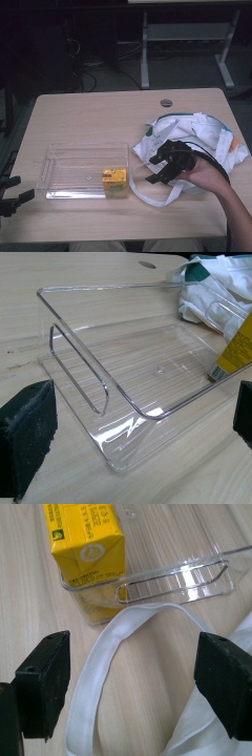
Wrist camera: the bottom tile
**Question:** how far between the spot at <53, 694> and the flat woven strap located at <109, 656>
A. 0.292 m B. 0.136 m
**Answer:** B

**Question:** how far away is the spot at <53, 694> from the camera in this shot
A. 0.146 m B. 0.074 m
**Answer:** B

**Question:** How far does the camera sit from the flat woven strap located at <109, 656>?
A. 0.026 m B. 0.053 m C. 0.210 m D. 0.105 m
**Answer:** C

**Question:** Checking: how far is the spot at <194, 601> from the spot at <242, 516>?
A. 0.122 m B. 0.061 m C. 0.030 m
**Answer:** A

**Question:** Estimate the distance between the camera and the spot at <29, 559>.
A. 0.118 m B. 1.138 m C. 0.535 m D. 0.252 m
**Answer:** D

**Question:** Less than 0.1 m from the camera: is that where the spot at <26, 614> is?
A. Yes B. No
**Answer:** B

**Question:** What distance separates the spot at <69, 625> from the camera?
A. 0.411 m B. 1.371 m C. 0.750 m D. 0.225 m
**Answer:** D

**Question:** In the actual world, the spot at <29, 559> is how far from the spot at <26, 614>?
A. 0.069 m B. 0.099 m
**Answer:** A

